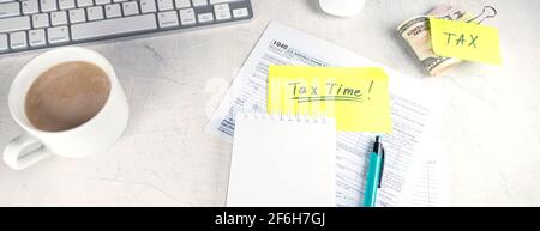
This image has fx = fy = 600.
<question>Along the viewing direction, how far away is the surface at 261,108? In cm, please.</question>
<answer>63.5</answer>
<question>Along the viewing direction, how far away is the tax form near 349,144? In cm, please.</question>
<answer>62.3</answer>
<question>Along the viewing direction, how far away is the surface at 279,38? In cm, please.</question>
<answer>67.8</answer>
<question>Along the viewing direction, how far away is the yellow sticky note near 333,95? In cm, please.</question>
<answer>64.4</answer>
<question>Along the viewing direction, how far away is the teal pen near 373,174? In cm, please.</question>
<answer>60.0</answer>
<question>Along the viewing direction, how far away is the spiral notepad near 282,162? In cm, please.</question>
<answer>60.1</answer>
